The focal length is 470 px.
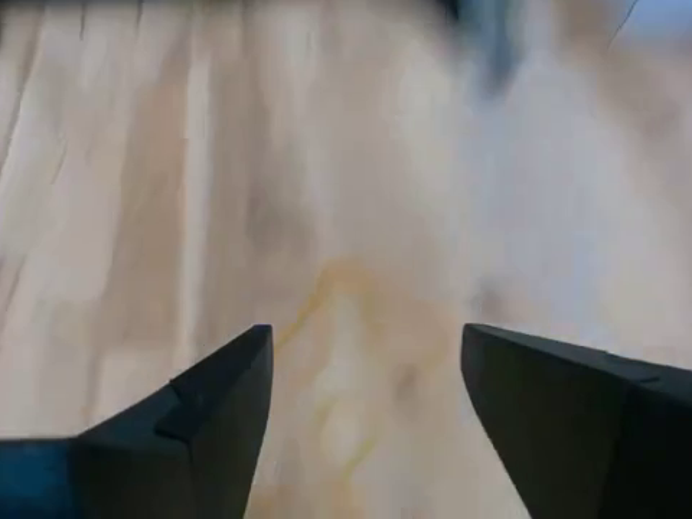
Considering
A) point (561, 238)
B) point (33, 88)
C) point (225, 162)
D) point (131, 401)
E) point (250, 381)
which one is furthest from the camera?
point (33, 88)

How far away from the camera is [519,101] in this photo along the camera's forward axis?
37.4 cm

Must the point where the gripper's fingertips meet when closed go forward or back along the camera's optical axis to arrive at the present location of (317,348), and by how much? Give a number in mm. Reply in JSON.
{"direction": "forward", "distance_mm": 161}

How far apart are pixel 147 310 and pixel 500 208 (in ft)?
0.787

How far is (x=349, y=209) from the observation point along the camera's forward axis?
318mm

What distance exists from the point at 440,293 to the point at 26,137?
1.071ft

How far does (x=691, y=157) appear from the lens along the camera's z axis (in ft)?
1.148

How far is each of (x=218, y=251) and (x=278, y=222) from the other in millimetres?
44

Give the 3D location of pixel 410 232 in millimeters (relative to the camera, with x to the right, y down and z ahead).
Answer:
(42, -18, 311)

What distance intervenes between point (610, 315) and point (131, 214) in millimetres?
313

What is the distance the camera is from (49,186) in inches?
12.62

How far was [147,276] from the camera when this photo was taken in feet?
0.947

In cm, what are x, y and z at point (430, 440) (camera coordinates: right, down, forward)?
(4.4, 9.6, 24.8)

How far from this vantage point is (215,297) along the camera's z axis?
283 millimetres

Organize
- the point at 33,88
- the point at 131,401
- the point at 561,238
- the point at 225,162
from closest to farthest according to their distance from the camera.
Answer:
1. the point at 131,401
2. the point at 561,238
3. the point at 225,162
4. the point at 33,88

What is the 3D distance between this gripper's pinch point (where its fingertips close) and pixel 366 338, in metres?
0.167

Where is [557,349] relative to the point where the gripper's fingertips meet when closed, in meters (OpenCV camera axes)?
(0.035, -0.002, -0.019)

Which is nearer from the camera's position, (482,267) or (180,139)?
(482,267)

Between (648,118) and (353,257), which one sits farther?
(648,118)

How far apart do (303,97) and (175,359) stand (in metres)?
0.224

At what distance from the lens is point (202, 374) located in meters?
0.074

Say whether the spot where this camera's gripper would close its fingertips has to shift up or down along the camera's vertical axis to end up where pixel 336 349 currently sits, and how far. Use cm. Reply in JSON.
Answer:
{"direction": "down", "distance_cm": 3.3}

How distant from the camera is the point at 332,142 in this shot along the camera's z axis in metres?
0.348

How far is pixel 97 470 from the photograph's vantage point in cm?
3.5

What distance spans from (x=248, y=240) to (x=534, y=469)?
249 millimetres

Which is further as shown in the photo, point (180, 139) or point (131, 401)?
point (180, 139)

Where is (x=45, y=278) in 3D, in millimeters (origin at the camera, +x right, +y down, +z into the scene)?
(-191, 12, 285)
